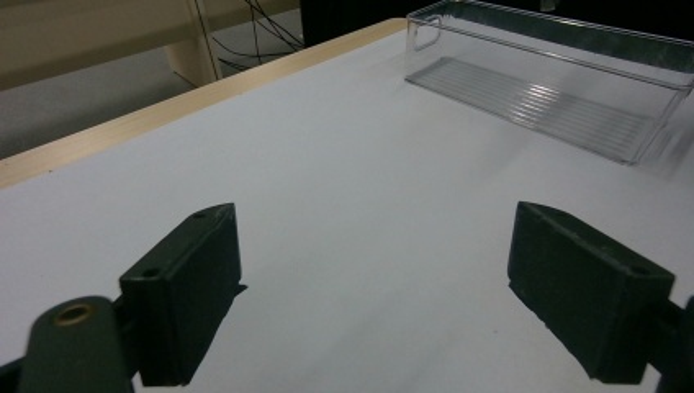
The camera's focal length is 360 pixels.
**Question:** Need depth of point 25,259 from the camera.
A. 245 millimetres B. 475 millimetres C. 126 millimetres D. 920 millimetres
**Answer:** A. 245 millimetres

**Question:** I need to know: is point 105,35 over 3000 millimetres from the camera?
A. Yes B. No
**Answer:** B. No

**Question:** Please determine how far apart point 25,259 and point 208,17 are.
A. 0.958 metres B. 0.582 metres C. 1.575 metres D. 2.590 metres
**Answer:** C. 1.575 metres

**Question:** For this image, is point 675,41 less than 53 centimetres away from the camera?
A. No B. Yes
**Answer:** B. Yes

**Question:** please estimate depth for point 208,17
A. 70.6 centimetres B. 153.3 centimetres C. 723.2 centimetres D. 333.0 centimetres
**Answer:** B. 153.3 centimetres

